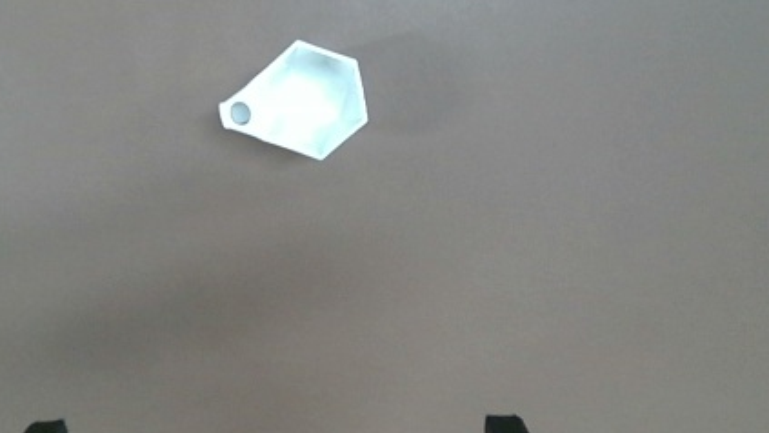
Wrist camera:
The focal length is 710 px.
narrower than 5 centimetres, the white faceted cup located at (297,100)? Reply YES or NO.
NO
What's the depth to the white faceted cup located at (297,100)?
60.4 centimetres
